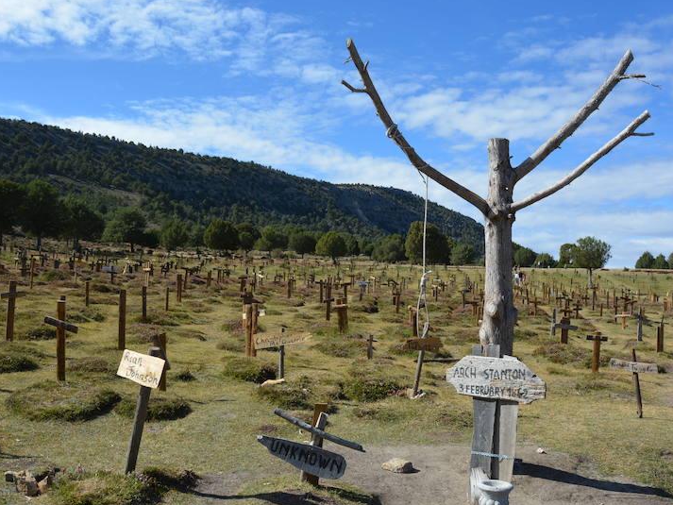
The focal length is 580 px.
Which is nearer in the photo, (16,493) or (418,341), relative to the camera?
(16,493)

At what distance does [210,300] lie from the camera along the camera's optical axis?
37100mm

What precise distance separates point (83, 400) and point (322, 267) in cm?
5990

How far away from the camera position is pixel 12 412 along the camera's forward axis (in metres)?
11.8

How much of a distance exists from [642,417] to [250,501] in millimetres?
10496

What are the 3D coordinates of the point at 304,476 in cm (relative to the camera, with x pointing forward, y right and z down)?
(889, -49, 347)

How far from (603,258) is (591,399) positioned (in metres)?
61.5

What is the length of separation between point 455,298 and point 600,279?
37.7 meters

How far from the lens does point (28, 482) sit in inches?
325

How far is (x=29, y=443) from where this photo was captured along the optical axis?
411 inches

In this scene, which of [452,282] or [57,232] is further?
[57,232]

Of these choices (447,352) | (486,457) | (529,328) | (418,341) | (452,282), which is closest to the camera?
(486,457)

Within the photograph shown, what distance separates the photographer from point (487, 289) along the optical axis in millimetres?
8990

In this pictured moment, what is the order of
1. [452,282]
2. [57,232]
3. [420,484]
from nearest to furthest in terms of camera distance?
[420,484] → [452,282] → [57,232]

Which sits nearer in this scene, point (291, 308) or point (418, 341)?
point (418, 341)

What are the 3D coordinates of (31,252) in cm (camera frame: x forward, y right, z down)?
(6185, -3242, 3)

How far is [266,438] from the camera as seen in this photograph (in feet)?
26.2

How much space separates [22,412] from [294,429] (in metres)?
5.56

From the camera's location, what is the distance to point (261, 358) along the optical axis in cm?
2045

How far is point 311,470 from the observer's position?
8389 millimetres

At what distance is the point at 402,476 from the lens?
10.1 meters

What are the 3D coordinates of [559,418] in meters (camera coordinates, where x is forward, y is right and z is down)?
(14.01, 5.47, 4.08)

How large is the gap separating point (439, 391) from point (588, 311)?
3220 cm
